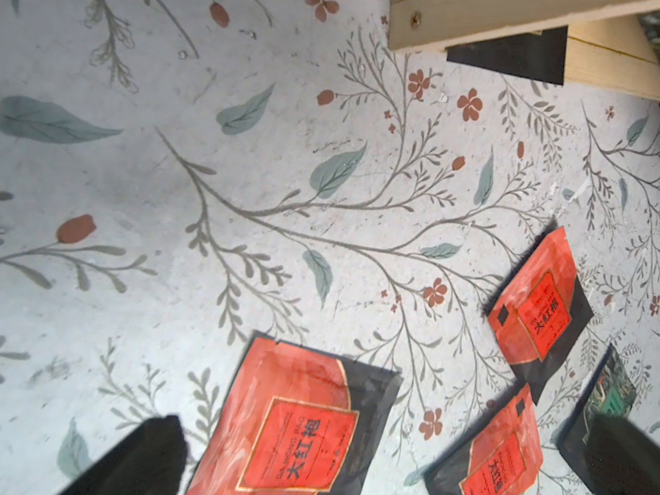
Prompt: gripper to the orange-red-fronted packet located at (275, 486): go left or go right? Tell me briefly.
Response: Going by the photo, left.

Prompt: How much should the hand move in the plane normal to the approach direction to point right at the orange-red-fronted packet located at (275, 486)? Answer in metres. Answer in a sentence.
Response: The alignment correction needed for the orange-red-fronted packet located at (275, 486) in the tool frame is 0.047 m left and 0.109 m down.

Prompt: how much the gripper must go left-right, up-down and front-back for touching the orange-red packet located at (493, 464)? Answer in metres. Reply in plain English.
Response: 0.072 m right, 0.178 m down and 0.108 m forward to reach the orange-red packet located at (493, 464).

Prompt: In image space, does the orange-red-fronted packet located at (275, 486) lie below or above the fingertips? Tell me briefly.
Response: The orange-red-fronted packet located at (275, 486) appears below the fingertips in the photo.

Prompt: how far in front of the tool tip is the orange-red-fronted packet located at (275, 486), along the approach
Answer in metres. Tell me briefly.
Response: Approximately 0.054 m.

